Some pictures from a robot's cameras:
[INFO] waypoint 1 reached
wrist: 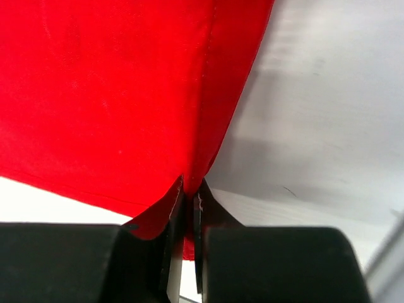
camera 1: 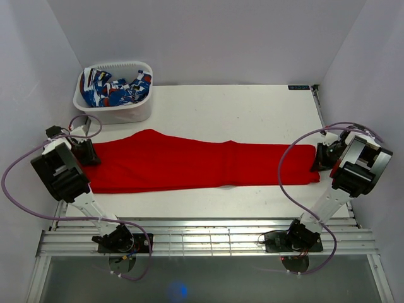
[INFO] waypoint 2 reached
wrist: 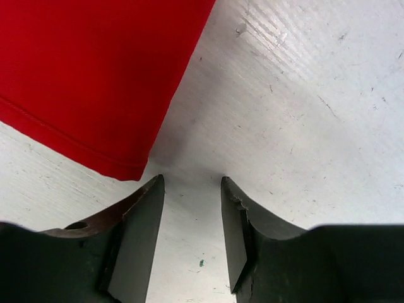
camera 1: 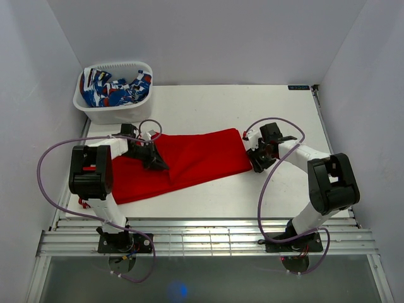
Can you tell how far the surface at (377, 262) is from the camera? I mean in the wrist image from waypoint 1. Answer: 141 millimetres.
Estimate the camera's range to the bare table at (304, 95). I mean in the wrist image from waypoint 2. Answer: 123 millimetres.
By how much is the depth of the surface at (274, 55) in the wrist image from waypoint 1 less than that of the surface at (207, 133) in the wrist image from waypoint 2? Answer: 40 millimetres.
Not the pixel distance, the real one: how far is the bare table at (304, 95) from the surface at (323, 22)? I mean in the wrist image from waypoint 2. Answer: 33 millimetres.
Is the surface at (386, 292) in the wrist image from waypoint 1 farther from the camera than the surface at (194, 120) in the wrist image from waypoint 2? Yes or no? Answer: Yes.
